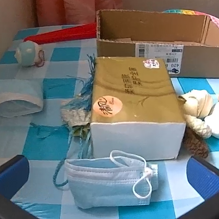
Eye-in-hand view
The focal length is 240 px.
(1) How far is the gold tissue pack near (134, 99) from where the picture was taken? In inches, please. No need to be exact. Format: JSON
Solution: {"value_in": 10}
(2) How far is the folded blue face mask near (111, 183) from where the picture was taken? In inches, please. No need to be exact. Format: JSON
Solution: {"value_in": 8}
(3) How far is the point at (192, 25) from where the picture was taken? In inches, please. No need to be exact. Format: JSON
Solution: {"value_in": 18}
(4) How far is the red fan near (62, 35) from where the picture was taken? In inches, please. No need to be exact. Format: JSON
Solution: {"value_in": 20}
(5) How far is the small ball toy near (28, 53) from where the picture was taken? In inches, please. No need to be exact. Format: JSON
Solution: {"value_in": 16}
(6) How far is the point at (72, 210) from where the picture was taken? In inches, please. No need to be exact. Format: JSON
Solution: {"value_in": 9}
